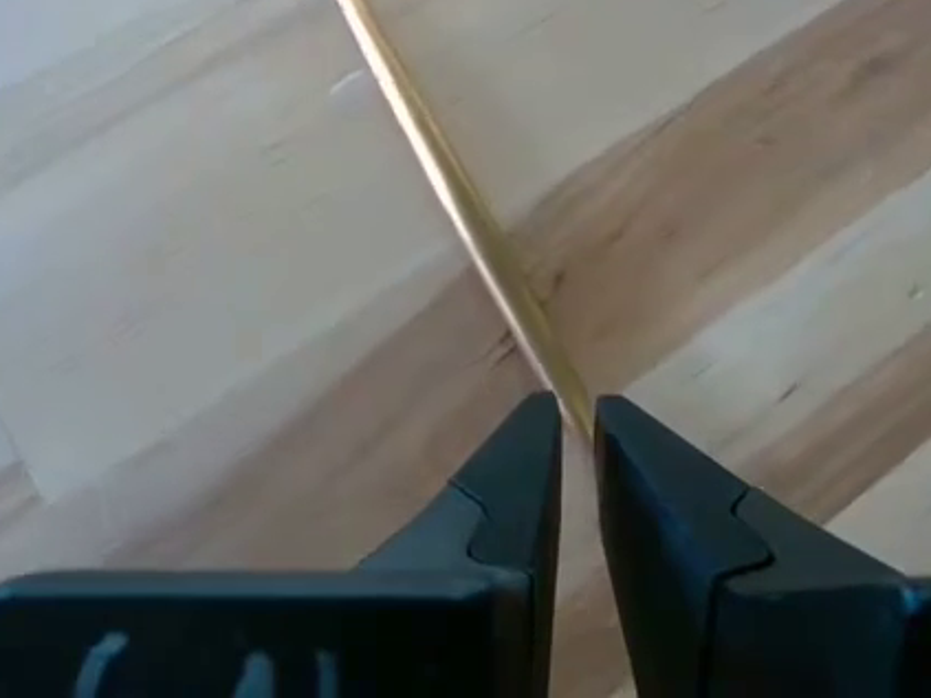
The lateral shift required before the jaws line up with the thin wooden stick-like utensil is two centimetres to the left.
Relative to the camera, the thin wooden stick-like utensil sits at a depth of fifteen centimetres.
